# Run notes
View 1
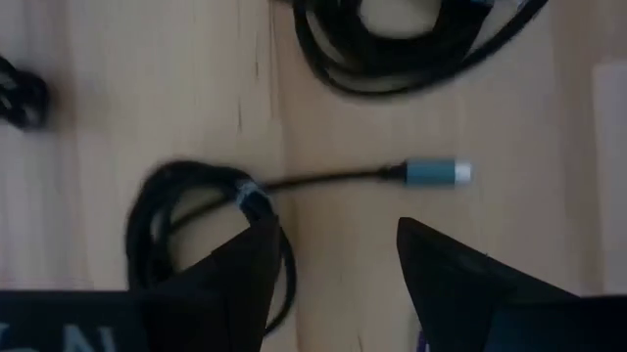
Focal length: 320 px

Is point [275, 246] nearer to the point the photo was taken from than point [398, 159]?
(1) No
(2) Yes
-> 2
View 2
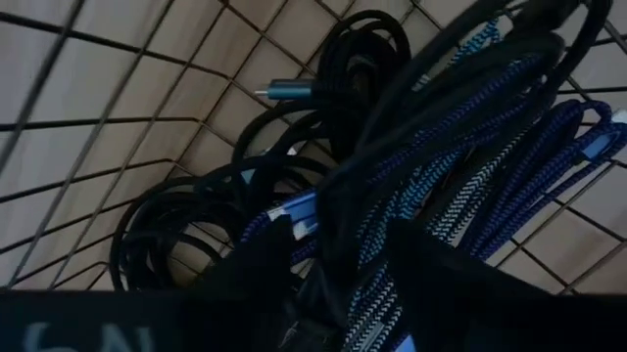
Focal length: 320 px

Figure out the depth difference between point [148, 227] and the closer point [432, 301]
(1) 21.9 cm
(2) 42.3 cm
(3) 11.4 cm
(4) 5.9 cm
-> 3
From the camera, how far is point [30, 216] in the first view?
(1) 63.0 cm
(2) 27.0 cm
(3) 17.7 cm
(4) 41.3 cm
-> 3
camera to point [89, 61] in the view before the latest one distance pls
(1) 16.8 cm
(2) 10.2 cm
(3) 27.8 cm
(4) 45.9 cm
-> 1
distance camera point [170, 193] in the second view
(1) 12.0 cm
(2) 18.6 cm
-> 2
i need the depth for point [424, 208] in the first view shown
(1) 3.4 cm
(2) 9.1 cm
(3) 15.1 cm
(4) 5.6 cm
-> 3
